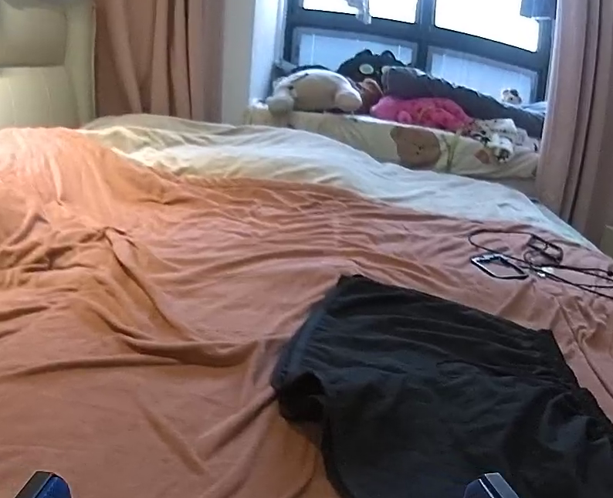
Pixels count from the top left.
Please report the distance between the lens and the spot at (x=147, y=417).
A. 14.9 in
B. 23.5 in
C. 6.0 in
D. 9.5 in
A
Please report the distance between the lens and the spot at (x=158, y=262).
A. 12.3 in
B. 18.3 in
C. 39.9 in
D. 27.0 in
D
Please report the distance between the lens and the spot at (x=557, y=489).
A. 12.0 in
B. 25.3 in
A
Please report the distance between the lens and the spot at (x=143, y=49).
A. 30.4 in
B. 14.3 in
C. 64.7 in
C
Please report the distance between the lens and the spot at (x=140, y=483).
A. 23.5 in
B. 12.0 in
B
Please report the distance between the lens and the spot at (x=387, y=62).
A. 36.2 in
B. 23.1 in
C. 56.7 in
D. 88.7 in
D
